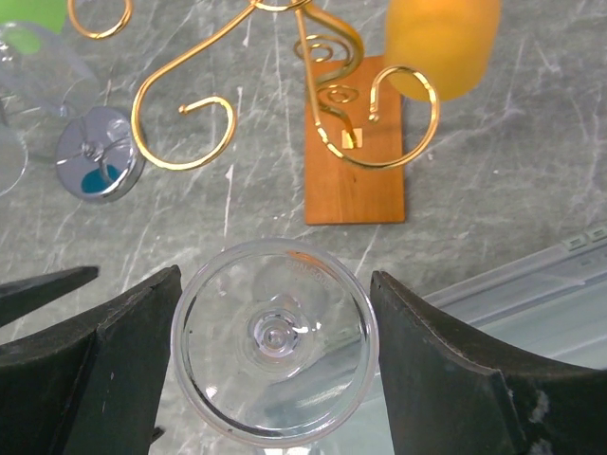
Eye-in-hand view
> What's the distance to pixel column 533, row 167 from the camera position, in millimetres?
About 484 mm
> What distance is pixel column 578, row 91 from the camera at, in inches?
About 19.1 in
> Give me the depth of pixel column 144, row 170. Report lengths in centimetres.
About 59.5 cm
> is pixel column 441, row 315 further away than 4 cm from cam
Yep
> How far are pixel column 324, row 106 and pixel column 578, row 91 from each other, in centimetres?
About 30.7 cm
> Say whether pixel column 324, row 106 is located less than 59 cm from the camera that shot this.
Yep
